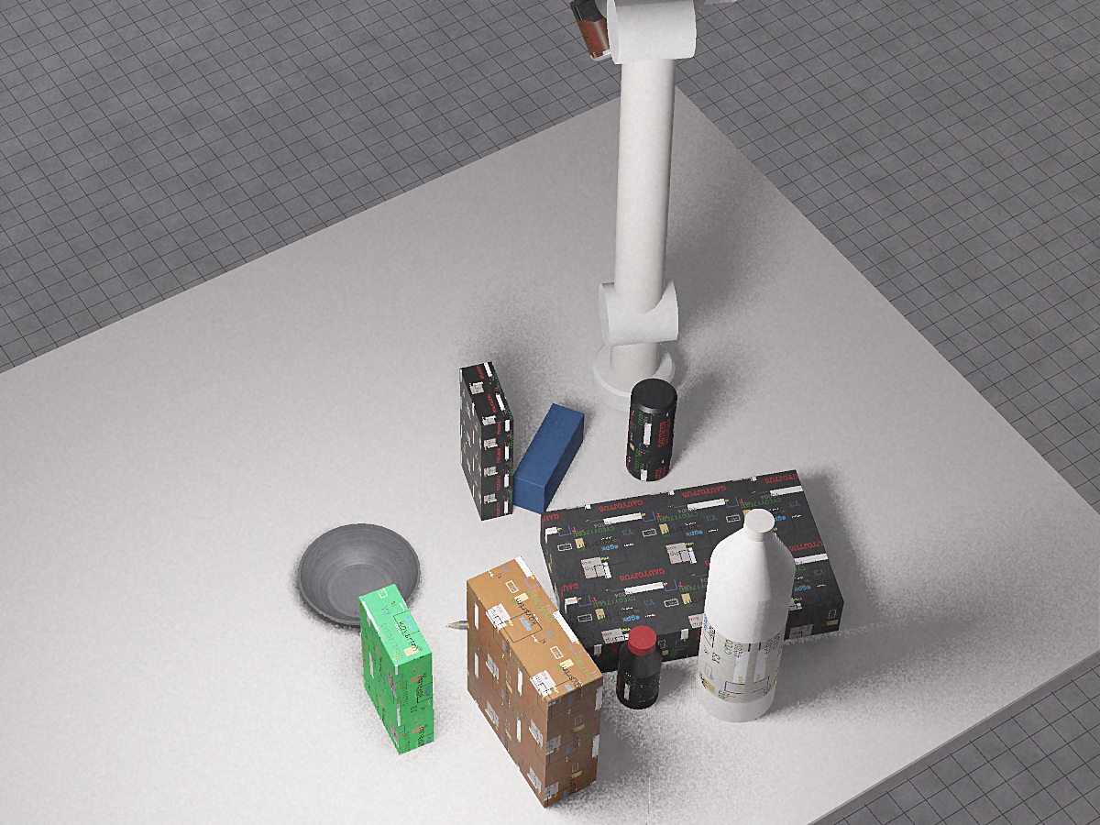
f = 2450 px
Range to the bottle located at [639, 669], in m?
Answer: Around 2.63 m
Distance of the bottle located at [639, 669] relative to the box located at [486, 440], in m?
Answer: Around 0.31 m
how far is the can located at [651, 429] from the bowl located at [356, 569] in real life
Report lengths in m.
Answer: Around 0.37 m
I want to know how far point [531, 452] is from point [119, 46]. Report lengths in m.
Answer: Around 1.99 m
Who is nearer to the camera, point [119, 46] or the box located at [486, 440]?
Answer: The box located at [486, 440]
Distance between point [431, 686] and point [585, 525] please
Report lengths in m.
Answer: Around 0.31 m
